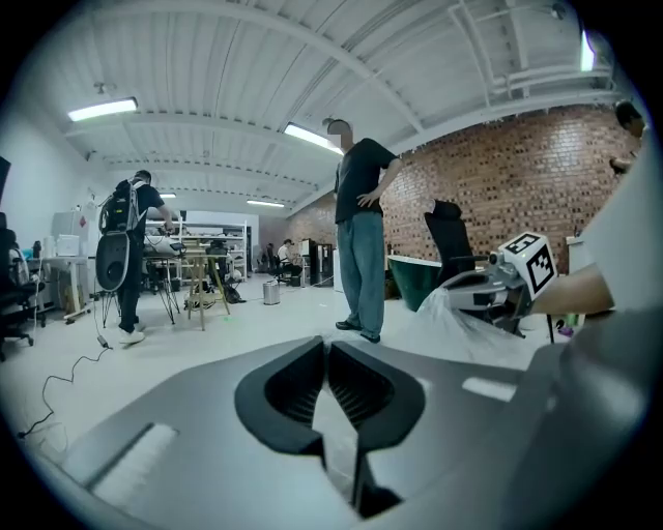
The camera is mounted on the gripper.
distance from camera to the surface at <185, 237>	3.47 m
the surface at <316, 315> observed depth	1.74 m
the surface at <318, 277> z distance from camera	3.72 m
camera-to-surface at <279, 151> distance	2.77 m
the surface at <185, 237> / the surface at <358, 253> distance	4.86 m
